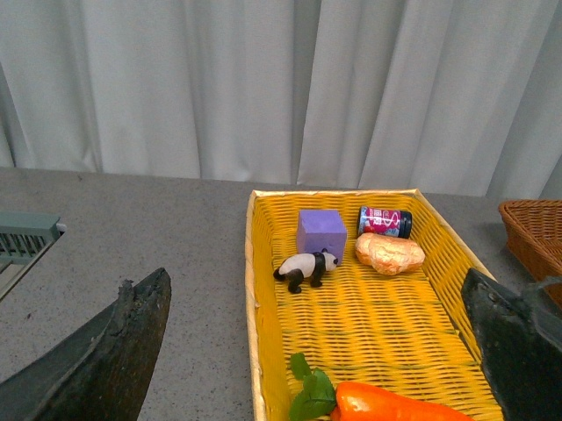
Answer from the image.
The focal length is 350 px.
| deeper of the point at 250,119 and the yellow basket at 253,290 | the point at 250,119 |
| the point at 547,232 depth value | 59 cm |
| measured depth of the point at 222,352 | 39 cm |
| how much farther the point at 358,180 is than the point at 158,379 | 36 cm |
